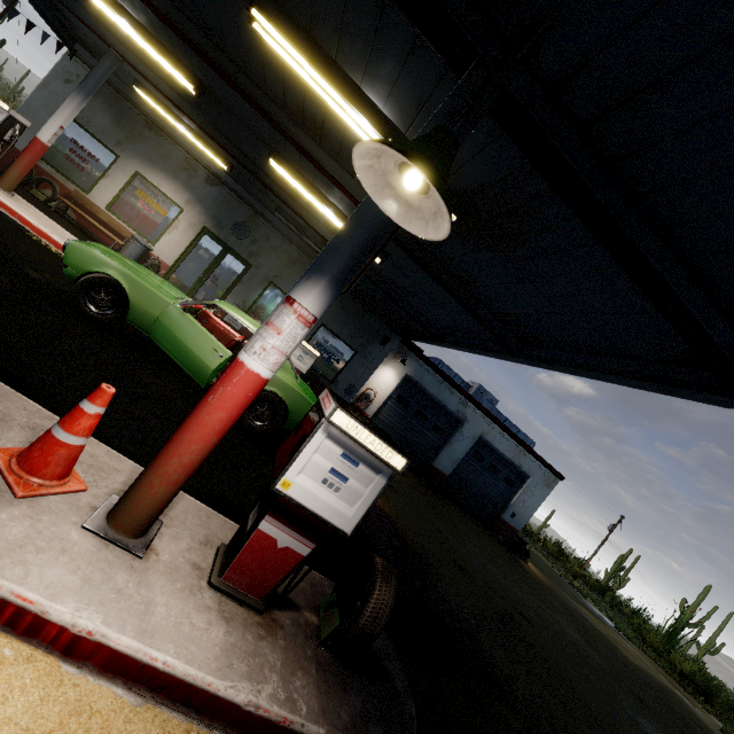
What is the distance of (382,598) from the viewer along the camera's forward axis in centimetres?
272

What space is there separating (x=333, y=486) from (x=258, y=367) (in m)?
0.97

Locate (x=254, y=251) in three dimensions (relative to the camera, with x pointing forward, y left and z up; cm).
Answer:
(1267, 390, 398)

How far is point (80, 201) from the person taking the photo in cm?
1127

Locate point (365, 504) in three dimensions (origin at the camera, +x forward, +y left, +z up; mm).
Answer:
(2602, 12, -972)

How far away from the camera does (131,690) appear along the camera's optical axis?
6.16 ft

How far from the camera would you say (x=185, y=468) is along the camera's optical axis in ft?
7.82

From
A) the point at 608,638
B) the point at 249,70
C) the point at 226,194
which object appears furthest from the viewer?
the point at 608,638

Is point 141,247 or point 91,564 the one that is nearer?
point 91,564

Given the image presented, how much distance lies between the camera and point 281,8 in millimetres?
3621

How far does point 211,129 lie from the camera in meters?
8.48

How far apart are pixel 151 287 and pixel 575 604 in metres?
23.3

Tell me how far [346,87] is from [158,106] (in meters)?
9.12

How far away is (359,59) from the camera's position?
348cm

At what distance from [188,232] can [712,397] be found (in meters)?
13.5

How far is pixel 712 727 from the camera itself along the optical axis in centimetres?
1622

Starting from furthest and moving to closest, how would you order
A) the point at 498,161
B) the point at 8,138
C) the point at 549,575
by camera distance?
the point at 549,575 > the point at 8,138 > the point at 498,161

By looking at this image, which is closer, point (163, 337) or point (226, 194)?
point (163, 337)

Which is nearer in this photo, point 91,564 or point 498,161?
point 91,564

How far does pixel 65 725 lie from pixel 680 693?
3040 centimetres

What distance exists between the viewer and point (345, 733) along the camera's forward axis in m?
2.27

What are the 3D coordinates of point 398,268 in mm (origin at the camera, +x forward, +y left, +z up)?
(8109, -697, 2167)

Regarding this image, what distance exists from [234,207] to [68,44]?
19.3 feet
